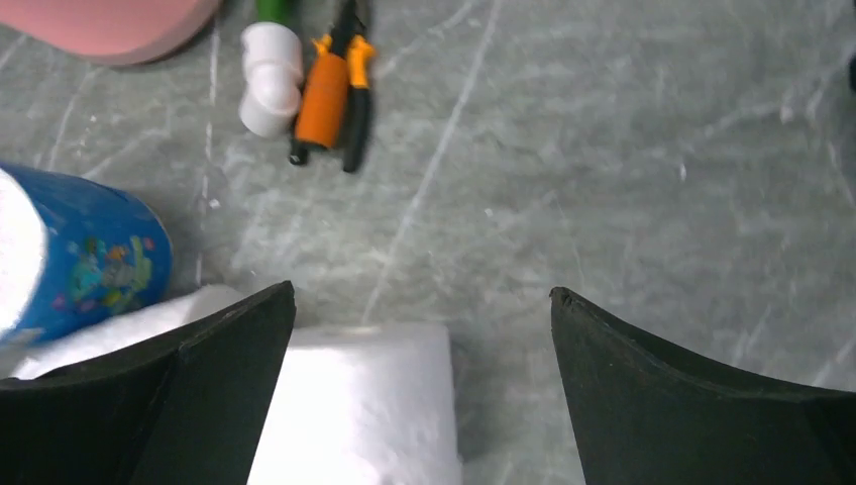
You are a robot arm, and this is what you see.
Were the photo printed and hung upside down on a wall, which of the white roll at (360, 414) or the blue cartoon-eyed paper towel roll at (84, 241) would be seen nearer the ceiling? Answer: The white roll
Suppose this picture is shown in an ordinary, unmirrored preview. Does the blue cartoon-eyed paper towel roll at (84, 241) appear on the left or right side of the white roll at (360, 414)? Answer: Left
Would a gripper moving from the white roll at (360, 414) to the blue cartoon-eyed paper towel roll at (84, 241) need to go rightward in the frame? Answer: No
